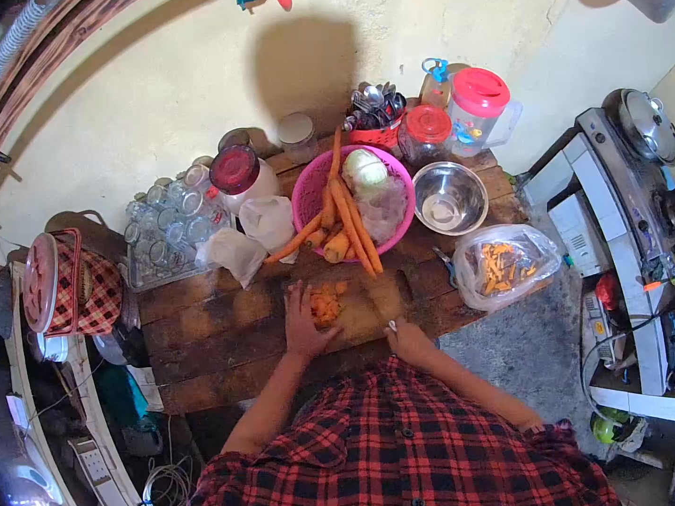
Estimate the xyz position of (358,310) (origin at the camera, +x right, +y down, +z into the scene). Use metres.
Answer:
(0.043, 0.122, 0.609)

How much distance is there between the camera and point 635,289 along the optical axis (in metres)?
0.749

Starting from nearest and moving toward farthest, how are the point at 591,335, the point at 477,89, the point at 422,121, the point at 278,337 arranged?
the point at 477,89
the point at 422,121
the point at 278,337
the point at 591,335

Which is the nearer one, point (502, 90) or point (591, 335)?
point (502, 90)

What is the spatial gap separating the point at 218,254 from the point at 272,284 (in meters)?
0.169

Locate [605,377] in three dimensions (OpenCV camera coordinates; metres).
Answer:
(1.563, 0.763, 1.054)

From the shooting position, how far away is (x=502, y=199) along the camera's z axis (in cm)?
65.4

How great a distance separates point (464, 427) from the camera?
0.726 ft

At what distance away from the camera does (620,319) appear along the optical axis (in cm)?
100.5

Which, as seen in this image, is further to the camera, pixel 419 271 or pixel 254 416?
pixel 419 271

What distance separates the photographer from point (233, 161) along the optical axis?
53.0 centimetres

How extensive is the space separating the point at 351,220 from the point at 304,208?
0.399ft

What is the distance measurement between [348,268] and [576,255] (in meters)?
1.519

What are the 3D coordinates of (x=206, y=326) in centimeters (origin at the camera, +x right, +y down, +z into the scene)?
(-33.8, 18.1, 66.8)

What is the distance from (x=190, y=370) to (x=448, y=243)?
72.4 cm

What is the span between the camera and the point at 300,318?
57.0cm

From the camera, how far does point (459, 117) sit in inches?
22.13

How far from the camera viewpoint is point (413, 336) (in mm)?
512

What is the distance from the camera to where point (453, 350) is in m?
1.273

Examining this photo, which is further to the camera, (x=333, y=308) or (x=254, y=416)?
(x=333, y=308)

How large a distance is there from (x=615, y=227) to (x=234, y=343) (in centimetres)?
149.1

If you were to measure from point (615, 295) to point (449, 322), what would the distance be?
4.457 ft

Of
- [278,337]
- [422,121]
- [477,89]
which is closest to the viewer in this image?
[477,89]
